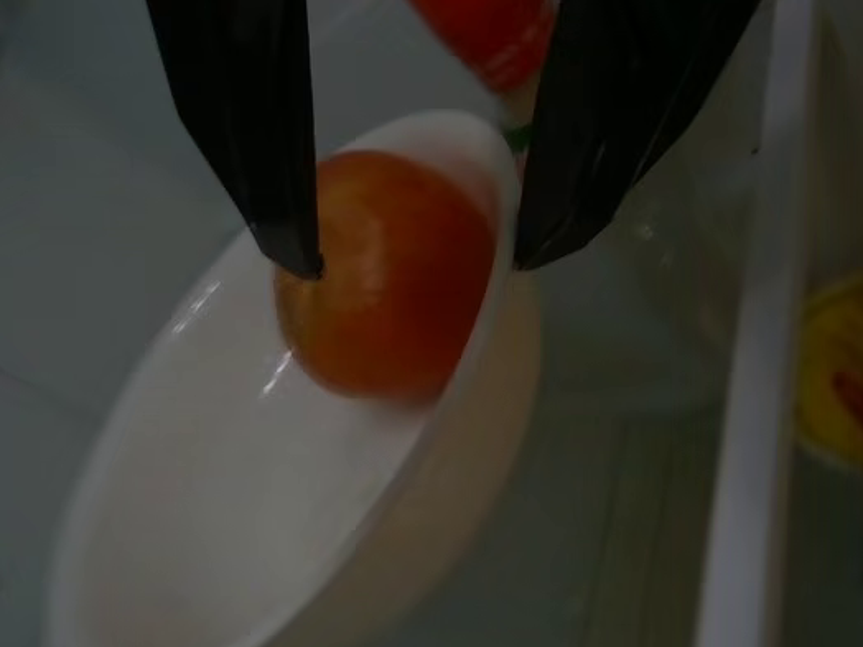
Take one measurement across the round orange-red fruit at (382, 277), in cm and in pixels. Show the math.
Real span ≈ 5.5 cm
Endpoints: (345, 394), (421, 159)
Apparent span = √((421 − 345)² + (394 − 159)²) = 247 px
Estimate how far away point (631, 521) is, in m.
0.371
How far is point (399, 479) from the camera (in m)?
0.098
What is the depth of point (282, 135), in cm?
7.5
